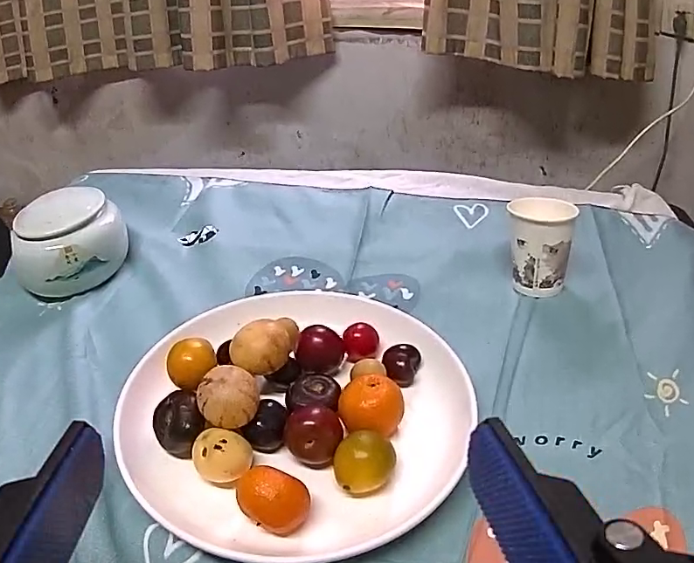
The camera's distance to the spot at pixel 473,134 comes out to 113.1 cm.
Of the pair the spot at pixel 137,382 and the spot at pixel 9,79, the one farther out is the spot at pixel 9,79.
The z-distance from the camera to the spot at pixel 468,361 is 43.9 cm.
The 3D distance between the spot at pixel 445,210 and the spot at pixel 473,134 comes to 57.5 cm.
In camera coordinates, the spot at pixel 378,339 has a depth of 43.2 cm.
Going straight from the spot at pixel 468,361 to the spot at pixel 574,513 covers 35.9 cm.
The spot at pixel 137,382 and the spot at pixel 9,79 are 114.2 cm apart.
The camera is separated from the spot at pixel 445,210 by 63.3 cm.
